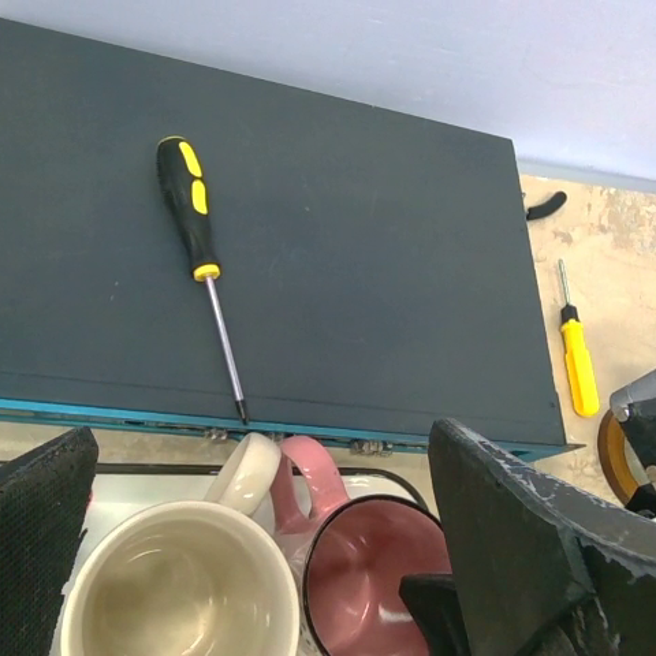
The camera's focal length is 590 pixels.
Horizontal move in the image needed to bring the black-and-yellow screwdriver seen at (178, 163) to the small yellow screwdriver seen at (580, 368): right.
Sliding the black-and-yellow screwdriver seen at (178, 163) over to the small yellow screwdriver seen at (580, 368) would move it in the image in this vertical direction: down.
